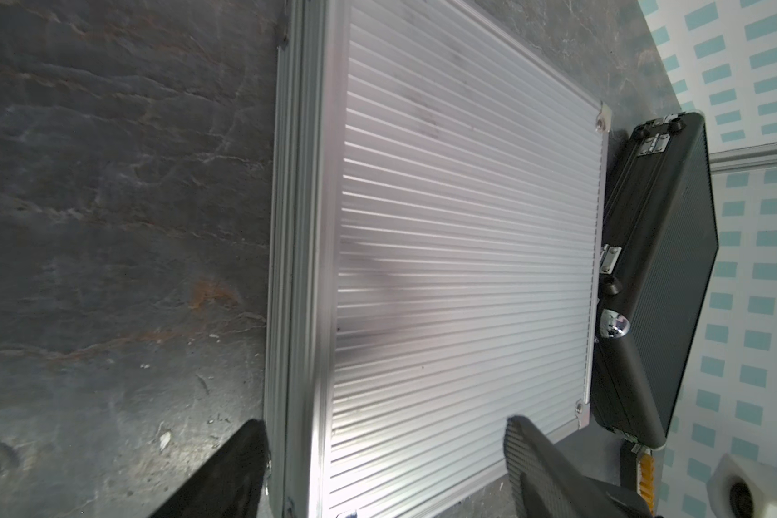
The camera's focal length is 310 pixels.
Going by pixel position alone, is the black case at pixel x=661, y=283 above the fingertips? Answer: yes
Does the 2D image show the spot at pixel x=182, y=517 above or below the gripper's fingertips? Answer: below
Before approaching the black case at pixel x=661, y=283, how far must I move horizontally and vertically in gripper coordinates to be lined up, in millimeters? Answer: right 249mm, then down 50mm
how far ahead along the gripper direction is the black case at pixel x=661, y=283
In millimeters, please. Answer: around 175mm
